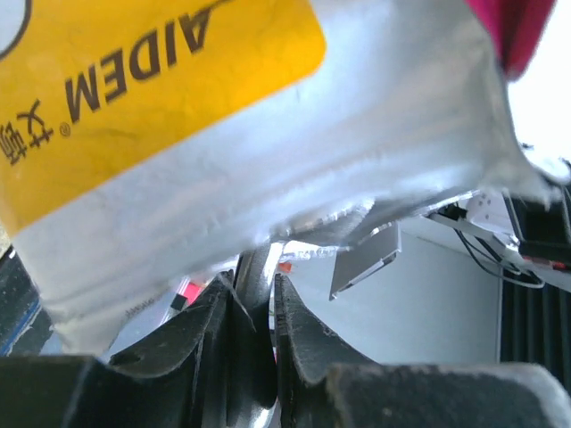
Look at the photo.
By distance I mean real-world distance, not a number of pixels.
A straight line from the spot at column 267, row 152 to the spot at column 149, row 24 would be 0.036 m long.
In the real scene, the spot at column 175, row 186 and the spot at column 295, row 141 are separated by 0.029 m, point to point.
Measured from the camera, the spot at column 175, row 186 is 0.086 m away.
As the crow flies, the spot at column 17, row 108 to the spot at column 364, row 346 is 3.342 m.
Seen from the camera, the spot at column 553, row 324 lies at a depth of 2.872 m.
Of the spot at column 364, row 346 and the spot at column 295, row 141, the lower depth value goes to the spot at column 295, row 141.
From where the picture was taken, the spot at column 267, row 152 is about 0.081 m away.
